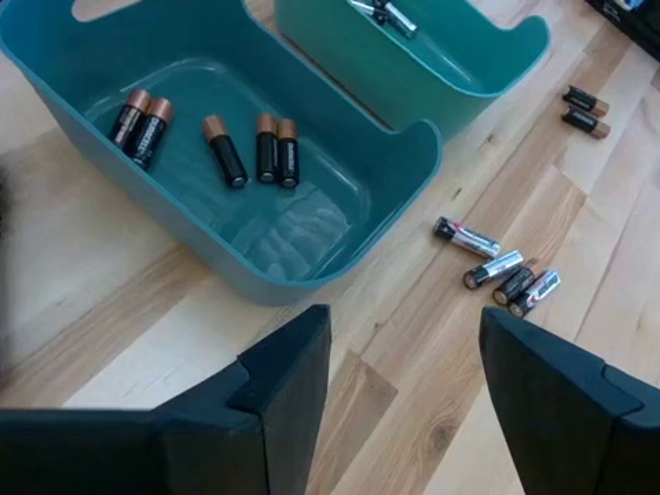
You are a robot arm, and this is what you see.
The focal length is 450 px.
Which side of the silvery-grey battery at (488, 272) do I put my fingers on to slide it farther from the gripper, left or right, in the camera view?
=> Left.
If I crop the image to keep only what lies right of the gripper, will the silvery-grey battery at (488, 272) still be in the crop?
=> Yes.
